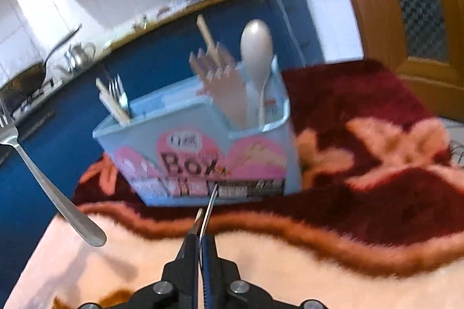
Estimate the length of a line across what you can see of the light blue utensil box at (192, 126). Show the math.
True size ≈ 11.8 cm
Edge pixels: (182, 80), (209, 196)
Size in the image = √((209 − 182)² + (196 − 80)²) = 119 px
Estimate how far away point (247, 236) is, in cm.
18.7
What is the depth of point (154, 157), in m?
0.217
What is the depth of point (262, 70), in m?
0.182
